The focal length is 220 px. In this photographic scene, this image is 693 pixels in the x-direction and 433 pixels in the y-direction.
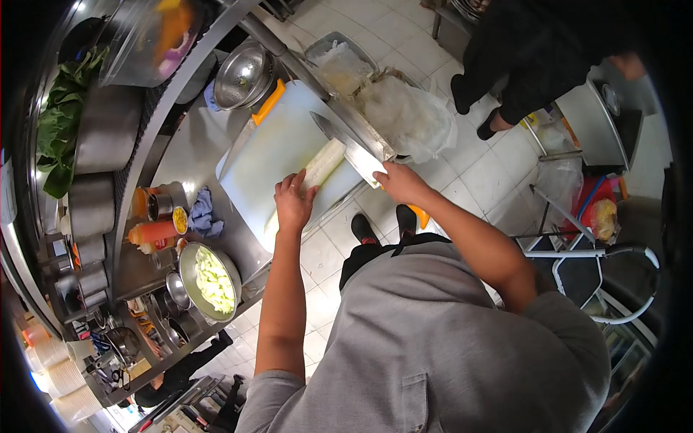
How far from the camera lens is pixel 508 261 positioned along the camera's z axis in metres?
0.280

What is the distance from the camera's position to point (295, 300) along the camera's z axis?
39.4cm

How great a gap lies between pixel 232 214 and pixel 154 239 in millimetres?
414

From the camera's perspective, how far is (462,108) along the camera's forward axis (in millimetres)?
1021

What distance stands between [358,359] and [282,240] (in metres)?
0.287

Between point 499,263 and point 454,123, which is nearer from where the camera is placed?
point 499,263

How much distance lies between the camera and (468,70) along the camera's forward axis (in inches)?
25.73

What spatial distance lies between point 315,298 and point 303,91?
4.714 feet

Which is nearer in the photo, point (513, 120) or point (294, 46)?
point (294, 46)

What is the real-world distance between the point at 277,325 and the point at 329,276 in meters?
1.204

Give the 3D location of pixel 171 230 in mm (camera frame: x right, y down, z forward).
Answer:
(-709, 54, 756)

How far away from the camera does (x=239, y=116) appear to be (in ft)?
1.990

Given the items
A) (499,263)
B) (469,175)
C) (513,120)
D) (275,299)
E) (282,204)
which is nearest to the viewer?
(499,263)

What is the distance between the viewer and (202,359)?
1532 millimetres

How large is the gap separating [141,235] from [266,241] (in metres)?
0.555

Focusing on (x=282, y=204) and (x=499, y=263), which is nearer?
(x=499, y=263)

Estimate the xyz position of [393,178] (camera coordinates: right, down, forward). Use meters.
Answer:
(0.109, -0.079, 0.425)

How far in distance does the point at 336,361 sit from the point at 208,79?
93.4 centimetres

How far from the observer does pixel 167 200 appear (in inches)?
29.01

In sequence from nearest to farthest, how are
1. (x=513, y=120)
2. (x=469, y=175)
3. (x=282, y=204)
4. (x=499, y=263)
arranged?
(x=499, y=263), (x=282, y=204), (x=513, y=120), (x=469, y=175)

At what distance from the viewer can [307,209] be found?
0.484m

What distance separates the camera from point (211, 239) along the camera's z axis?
0.700m

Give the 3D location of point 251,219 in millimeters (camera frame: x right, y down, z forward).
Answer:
(-246, 5, 607)
